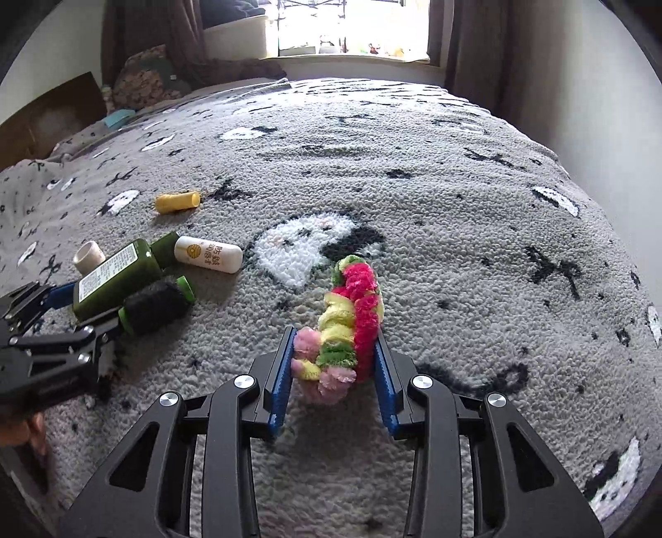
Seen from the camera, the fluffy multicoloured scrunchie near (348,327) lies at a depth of 11 centimetres.
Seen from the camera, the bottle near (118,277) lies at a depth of 13 centimetres.
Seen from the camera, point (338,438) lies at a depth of 10 centimetres.
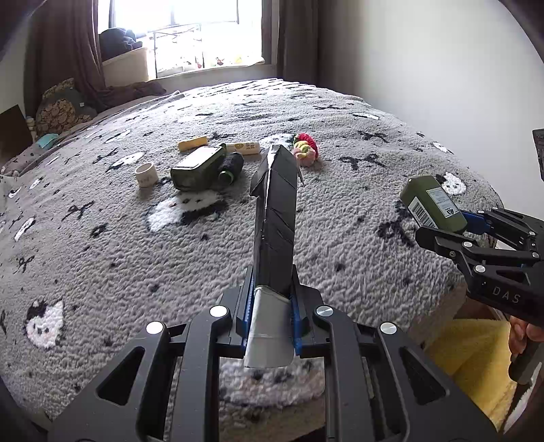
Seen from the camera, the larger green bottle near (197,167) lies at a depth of 23 centimetres.
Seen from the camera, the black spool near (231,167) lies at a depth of 25 centimetres.
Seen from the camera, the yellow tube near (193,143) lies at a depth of 35 centimetres.
